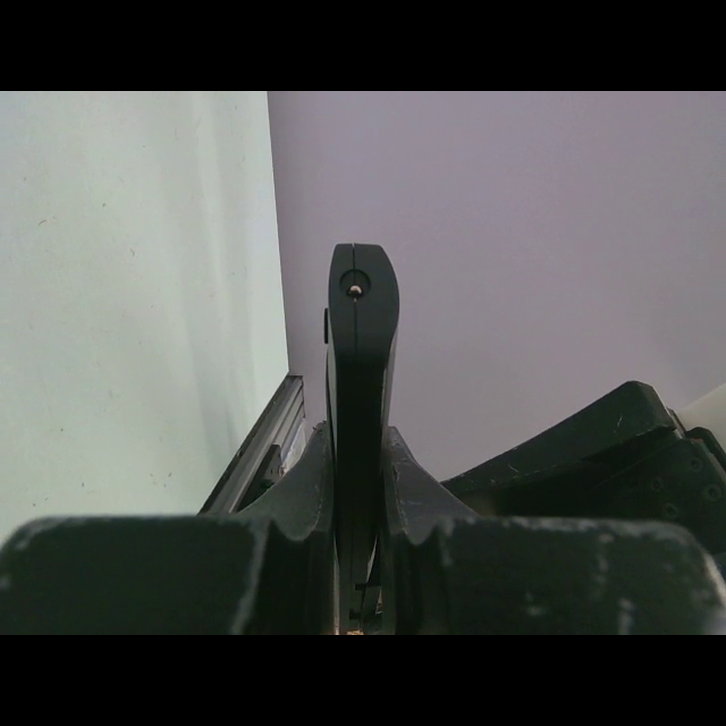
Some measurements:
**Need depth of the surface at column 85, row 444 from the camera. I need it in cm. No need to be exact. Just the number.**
23

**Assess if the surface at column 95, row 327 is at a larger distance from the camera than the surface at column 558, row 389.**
no

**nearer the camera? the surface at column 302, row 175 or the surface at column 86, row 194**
surface at column 86, row 194

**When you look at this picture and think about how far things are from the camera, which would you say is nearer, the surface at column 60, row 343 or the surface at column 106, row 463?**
surface at column 60, row 343

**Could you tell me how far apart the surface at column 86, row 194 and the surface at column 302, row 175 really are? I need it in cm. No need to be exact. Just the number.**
48

